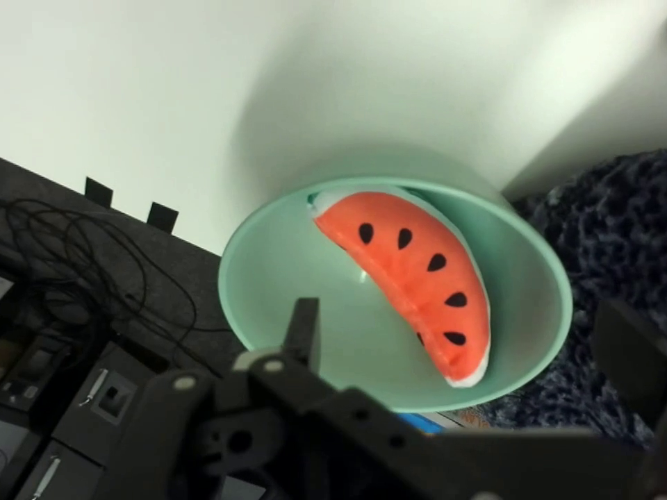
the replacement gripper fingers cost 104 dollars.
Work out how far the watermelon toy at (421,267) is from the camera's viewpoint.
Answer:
0.263m
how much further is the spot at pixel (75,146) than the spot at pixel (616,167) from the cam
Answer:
0.088m
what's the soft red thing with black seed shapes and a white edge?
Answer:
a toy watermelon slice
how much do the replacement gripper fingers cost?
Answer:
104 dollars
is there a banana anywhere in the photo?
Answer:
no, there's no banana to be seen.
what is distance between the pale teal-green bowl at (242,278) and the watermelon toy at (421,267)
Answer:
0.091m
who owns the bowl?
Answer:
i can't tell who owns it from a photo.
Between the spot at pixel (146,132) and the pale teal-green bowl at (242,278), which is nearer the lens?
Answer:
the pale teal-green bowl at (242,278)
